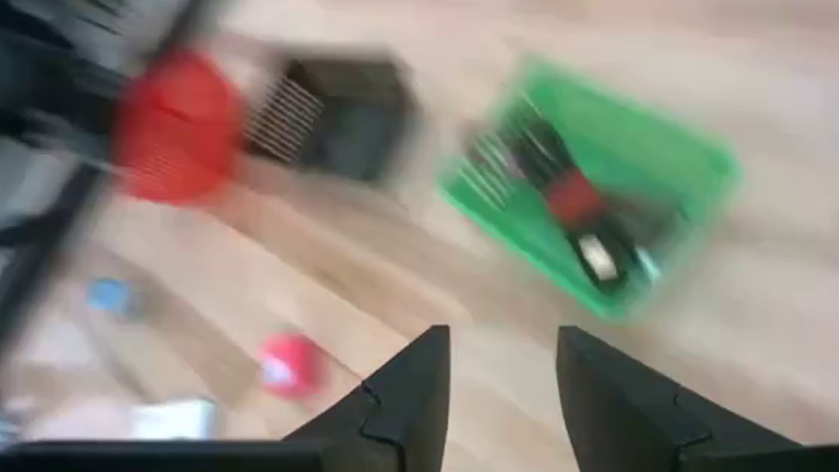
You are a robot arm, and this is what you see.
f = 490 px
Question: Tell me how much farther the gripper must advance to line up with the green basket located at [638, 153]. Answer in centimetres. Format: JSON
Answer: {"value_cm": 23.1}

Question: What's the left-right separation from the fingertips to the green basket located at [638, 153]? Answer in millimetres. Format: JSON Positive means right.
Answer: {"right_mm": 109}

